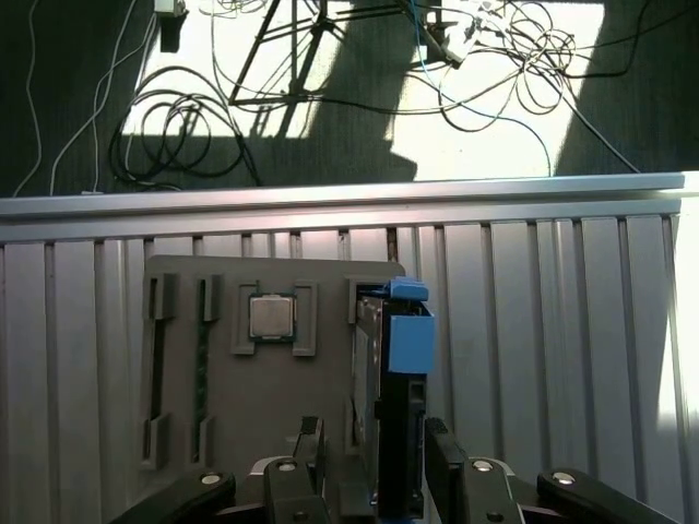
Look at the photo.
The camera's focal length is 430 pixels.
How far away from the viewer does the disk at (401, 361) sit, in meters? 0.196
the camera and the ribbed metal table at (546, 329) less than 0.2 meters apart? nope
the depth at the point at (624, 352), in meters? 0.363
distance camera the point at (306, 147)
Give it in meters. 1.214
Estimate how far from the lens the grey holder at (274, 399) is. Give it in meters. 0.341
Can you tell how far the processor chip at (271, 317) is from the camera, in meters? 0.333
how far past the memory stick at (202, 366) is the point at (59, 16), depth-wise
Give it in meters. 0.884
